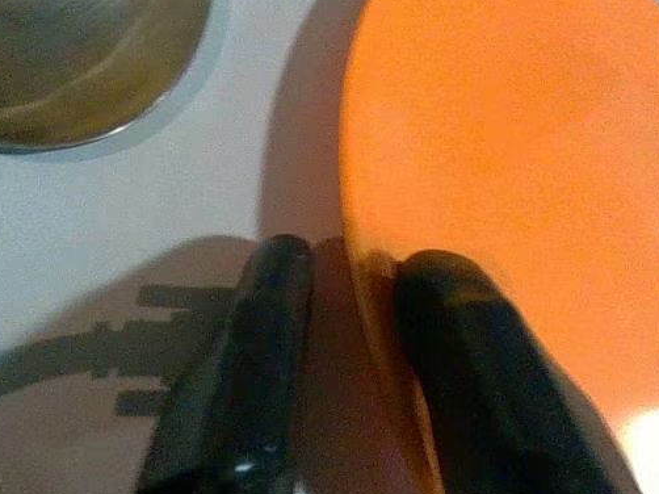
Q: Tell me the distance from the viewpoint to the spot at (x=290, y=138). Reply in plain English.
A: In camera coordinates, the spot at (x=290, y=138) has a depth of 4.5 in.
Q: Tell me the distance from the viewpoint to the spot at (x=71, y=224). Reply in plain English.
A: In camera coordinates, the spot at (x=71, y=224) has a depth of 3.6 in.
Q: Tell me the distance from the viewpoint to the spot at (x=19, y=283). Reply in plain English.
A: In camera coordinates, the spot at (x=19, y=283) has a depth of 3.4 in.
